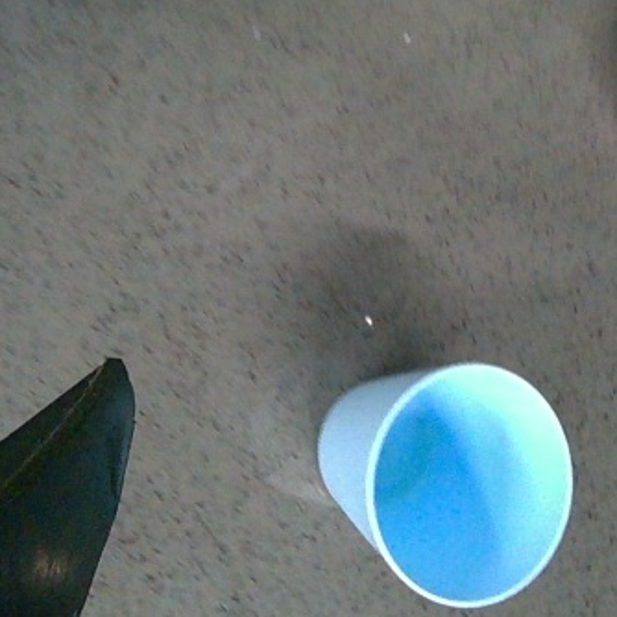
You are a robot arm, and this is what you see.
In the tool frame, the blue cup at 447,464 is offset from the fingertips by 3 cm right, 16 cm down and 14 cm forward.
